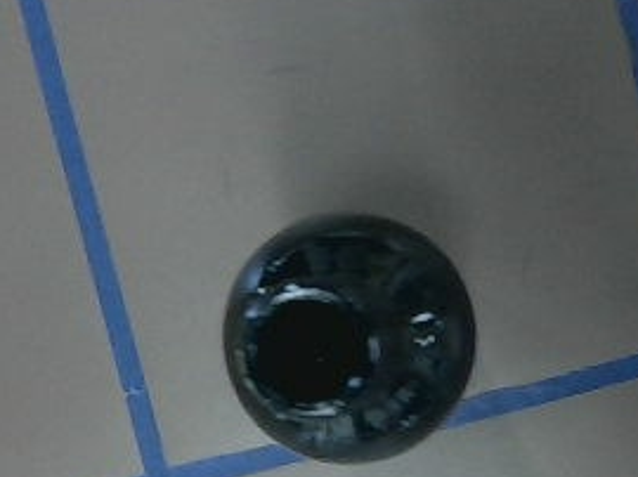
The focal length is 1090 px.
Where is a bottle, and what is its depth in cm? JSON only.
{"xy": [348, 312], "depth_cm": 33.5}
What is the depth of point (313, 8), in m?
0.45
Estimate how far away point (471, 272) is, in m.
0.46
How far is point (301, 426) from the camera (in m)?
0.35
